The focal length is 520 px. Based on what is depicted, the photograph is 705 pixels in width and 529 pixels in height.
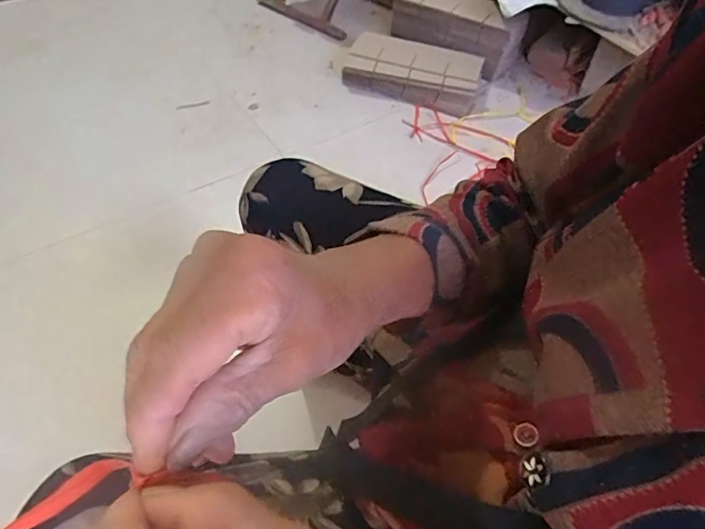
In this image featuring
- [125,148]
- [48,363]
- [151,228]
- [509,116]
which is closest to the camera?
[48,363]

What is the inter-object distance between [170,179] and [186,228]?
0.158 metres

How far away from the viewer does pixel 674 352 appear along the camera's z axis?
0.604 feet

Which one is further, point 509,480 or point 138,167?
point 138,167

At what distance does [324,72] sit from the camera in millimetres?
1398

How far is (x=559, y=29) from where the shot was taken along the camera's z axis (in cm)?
143.2

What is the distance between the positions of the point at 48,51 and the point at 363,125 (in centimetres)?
94.0

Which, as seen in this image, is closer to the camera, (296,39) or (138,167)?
(138,167)

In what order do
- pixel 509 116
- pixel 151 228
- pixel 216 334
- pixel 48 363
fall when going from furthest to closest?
pixel 509 116 > pixel 151 228 > pixel 48 363 > pixel 216 334

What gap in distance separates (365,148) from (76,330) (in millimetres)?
728

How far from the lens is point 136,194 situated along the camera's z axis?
1.110 metres

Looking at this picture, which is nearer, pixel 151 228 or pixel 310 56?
pixel 151 228

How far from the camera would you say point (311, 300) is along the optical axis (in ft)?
0.646

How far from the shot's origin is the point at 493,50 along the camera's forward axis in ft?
4.450

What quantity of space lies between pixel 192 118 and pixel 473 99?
700mm

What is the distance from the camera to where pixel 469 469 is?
304 millimetres

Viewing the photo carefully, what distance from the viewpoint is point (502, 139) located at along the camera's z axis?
1.239 m

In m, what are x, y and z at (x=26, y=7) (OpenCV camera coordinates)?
(-0.967, -0.762, 1.556)

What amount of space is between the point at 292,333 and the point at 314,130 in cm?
113.5

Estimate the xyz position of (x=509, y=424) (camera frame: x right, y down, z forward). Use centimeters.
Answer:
(8.9, 9.0, 29.5)

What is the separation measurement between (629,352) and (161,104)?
1.304m

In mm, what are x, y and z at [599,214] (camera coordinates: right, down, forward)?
(110, -22, 233)

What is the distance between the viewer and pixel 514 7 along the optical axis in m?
1.251
